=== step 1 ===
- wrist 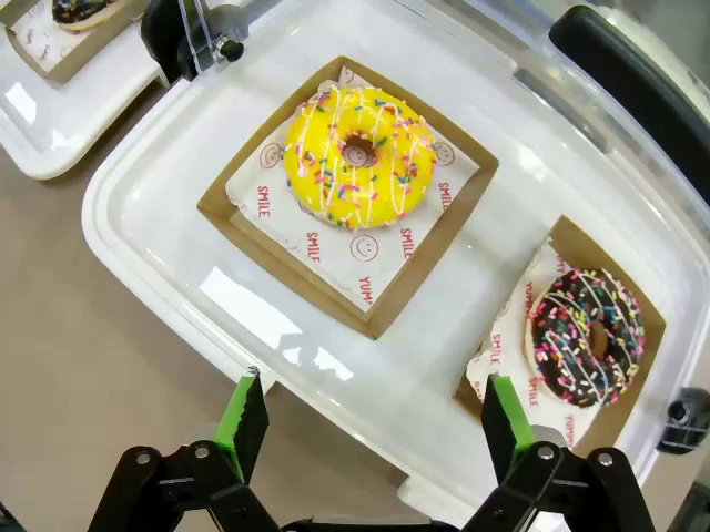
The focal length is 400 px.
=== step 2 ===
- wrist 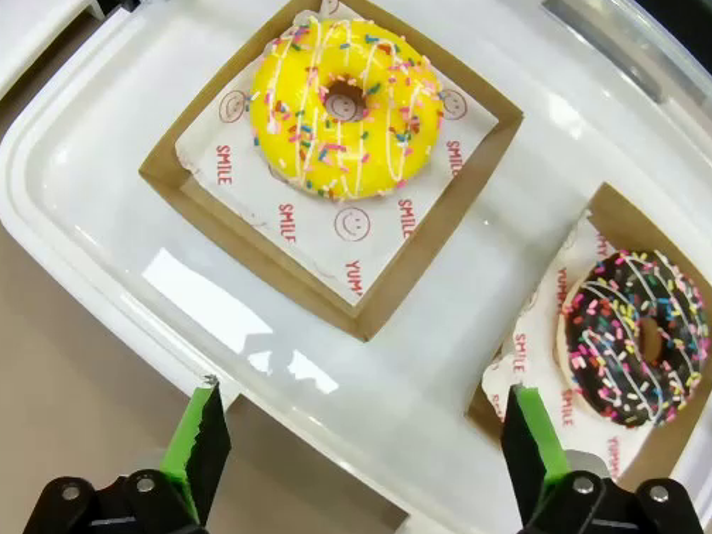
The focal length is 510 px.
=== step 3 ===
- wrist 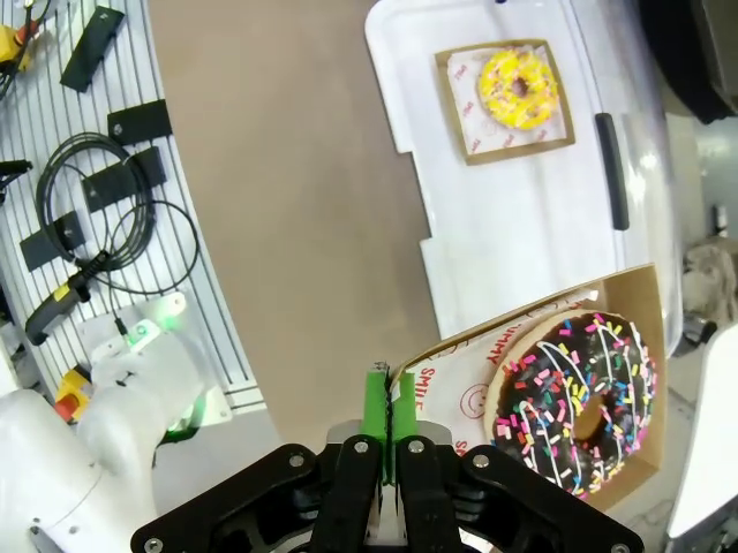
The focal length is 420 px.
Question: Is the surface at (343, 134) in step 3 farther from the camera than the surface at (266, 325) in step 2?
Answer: Yes.

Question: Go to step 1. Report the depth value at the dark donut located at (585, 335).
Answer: 225 millimetres.

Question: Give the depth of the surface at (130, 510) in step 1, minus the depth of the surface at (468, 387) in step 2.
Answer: -180 millimetres.

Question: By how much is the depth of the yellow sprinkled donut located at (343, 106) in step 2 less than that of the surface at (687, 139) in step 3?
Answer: 1079 millimetres.

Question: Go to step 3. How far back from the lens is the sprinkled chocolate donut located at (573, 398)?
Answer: 167 millimetres.

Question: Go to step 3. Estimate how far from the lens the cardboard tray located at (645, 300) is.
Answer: 182 millimetres.

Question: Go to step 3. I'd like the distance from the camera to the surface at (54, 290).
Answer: 573 millimetres.

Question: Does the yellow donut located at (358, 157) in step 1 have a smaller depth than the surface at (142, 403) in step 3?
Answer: Yes.

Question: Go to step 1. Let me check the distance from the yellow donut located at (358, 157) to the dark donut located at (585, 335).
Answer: 182 millimetres.

